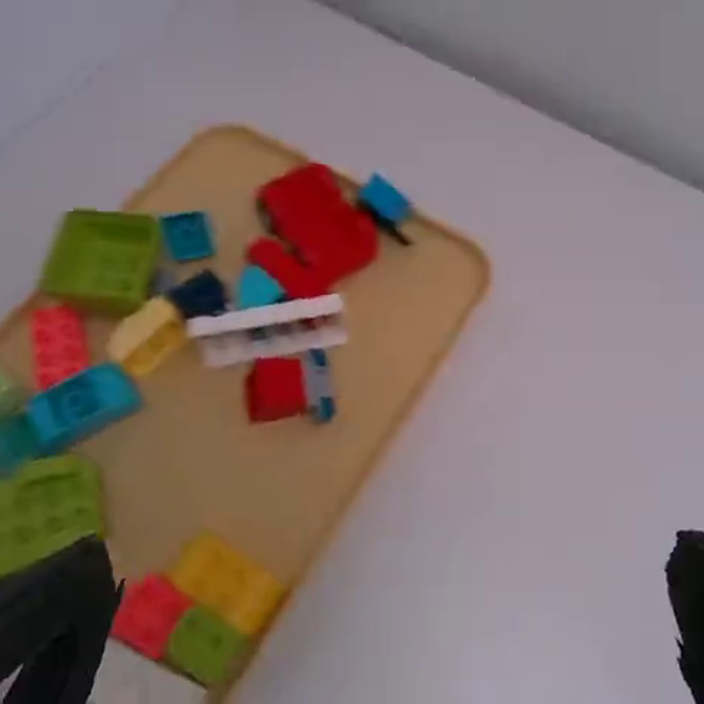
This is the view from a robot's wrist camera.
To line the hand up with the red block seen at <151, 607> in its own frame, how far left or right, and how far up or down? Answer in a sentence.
The alignment correction needed for the red block seen at <151, 607> in gripper coordinates is 12.9 cm to the left and 18.2 cm down.
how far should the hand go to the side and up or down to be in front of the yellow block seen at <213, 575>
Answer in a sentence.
Lining the jaws up with the yellow block seen at <213, 575> requires a translation of 9.9 cm to the left and 17.4 cm down.
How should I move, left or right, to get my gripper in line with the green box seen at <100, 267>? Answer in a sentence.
The lateral correction needed for the green box seen at <100, 267> is to the left.
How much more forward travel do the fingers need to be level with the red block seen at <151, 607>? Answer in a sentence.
The red block seen at <151, 607> lies ahead of the gripper tips, along the gripper axis, by 14.4 cm.
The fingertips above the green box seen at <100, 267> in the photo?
No.
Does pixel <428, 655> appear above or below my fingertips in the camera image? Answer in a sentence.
Pixel <428, 655> appears below the fingertips in the camera image.
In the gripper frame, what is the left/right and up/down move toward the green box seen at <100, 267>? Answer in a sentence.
To center the green box seen at <100, 267> on the tool axis, the gripper moves 19.1 cm to the left and 3.9 cm down.
